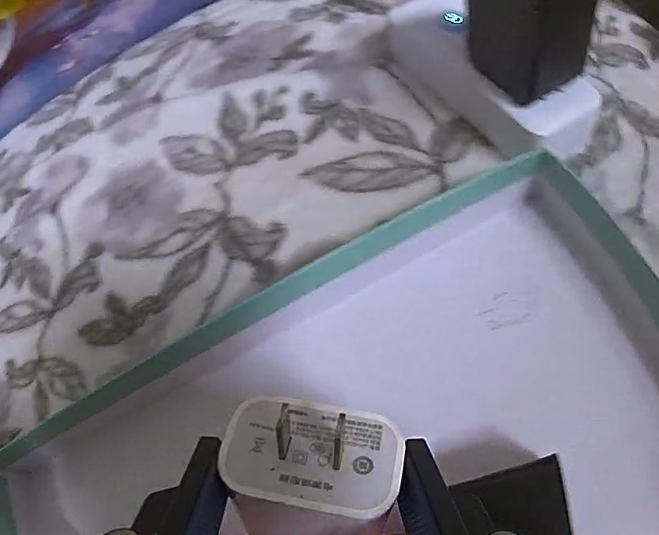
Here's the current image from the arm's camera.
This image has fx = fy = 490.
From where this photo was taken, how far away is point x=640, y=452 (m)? I'd say 0.141 meters.
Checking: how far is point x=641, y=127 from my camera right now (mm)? 202 millimeters.
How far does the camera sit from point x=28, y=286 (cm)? Point x=28, y=286 sits about 25.3 centimeters away.
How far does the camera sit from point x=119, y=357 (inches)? Close to 8.4 inches.
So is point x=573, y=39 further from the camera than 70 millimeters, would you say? Yes.
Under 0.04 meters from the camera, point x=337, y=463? No.
